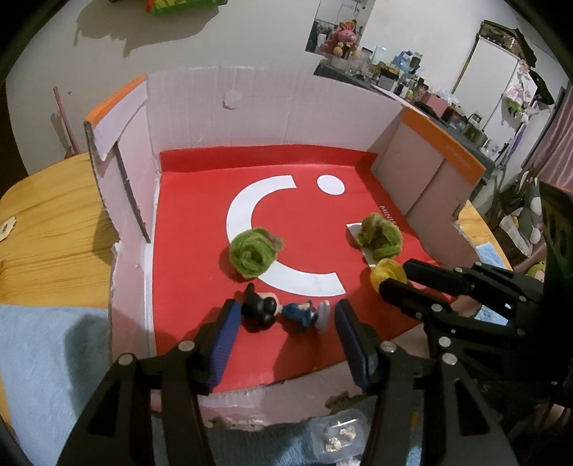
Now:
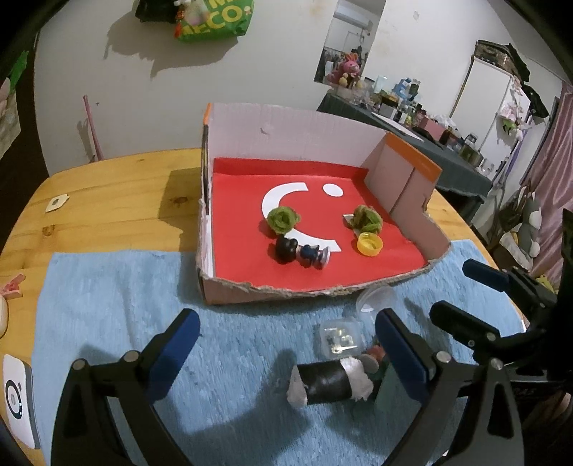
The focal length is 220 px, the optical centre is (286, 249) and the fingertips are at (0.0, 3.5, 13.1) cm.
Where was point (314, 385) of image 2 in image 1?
out of view
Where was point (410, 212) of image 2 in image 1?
[435, 219]
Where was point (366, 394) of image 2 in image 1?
out of view
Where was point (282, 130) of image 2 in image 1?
[253, 102]
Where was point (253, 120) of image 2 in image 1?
[209, 90]
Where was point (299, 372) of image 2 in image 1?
out of view
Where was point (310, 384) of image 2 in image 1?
out of view
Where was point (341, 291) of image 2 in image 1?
[346, 399]
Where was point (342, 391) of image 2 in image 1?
out of view
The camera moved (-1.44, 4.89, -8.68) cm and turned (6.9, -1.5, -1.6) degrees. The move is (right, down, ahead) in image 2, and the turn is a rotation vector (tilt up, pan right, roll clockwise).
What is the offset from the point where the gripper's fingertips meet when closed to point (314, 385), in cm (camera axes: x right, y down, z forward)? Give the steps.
Same point in image 1: out of view, so can't triangulate
Depth by eye: about 13.0 cm
Right of the camera: about 1.9 cm
Down from the camera: about 9.4 cm
Offset = (right, down, depth) - fingertips = (1.9, 9.4, 13.0) - (0.0, 3.5, 13.1) = (1.9, 5.9, -0.1) cm
Between the fingers? no
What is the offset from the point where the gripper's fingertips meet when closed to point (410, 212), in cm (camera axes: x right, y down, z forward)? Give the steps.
Same point in image 1: (435, 219)
Lens distortion: significant, but it mostly cancels in the depth
With the camera's turn undone = (435, 219) rotated by (-6.9, 1.5, 1.6) degrees = (443, 250)
Parallax in y = 250 - 212 = 38 px
Pixels from centre = 250 - 249 = 1 px
Depth = (focal length * move down - pixels from centre * move ahead) / parallax = (220 * 4.89 - 1 * (-8.68)) / 38 = (1075.8 - (-8.68)) / 38 = 1084.48 / 38 = 28.5 cm
Right of the camera: about 18.3 cm
Down from the camera: about -5.4 cm
Offset = (right, down, depth) - fingertips = (18.3, -5.4, 28.5) - (0.0, 3.5, 13.1) = (18.3, -8.9, 15.4) cm
Between the fingers? no
